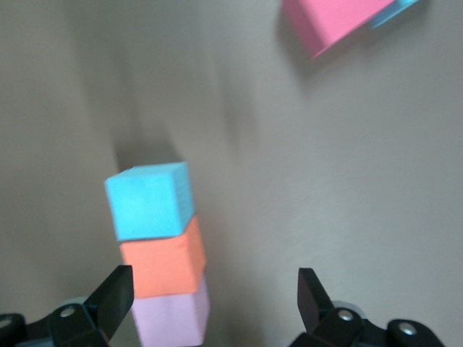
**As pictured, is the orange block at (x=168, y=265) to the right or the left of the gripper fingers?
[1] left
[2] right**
[1]

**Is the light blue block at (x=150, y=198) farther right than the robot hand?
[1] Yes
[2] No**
[2]

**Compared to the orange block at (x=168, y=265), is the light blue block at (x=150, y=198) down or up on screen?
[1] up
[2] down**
[1]

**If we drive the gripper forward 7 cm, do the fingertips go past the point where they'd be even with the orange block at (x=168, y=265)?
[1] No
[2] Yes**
[1]

